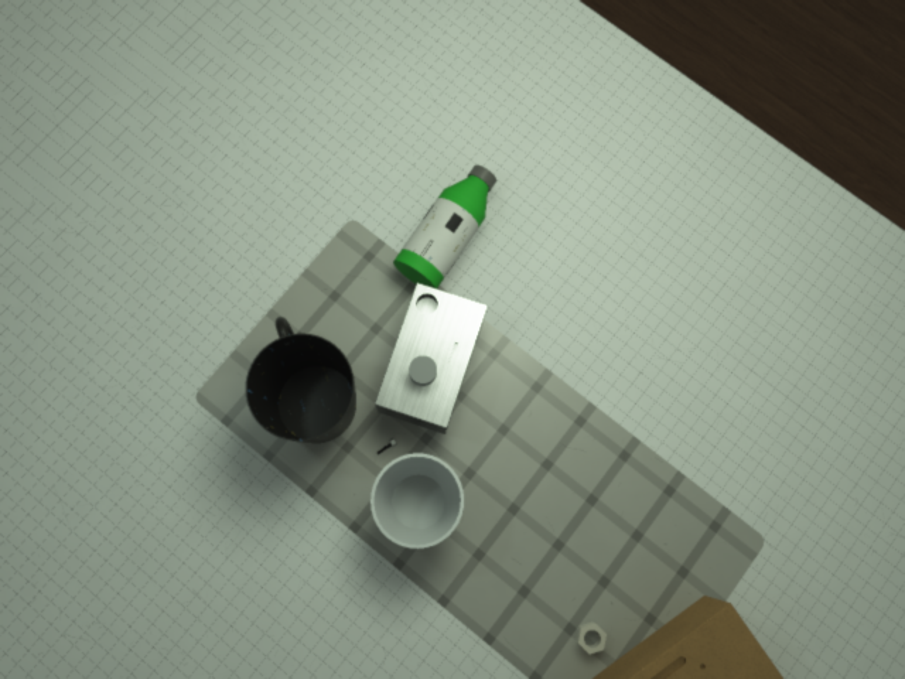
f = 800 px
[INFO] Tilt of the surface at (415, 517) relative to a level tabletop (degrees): 0
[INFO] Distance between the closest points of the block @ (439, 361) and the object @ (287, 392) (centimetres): 1.9
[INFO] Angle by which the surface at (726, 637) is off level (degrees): 0
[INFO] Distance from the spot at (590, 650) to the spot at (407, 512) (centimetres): 22.2
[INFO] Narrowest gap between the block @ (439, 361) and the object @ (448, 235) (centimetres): 0.9
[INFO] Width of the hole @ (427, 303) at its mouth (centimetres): 2.2
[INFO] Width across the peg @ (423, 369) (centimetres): 2.7
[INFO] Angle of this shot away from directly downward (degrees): 13
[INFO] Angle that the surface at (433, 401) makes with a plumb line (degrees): 90
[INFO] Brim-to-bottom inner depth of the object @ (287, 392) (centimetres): 11.5
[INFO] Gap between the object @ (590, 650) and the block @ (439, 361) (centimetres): 23.2
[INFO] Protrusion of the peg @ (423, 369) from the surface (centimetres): 1.6
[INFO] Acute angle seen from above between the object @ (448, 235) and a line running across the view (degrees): 57
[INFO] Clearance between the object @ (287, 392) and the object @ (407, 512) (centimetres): 5.6
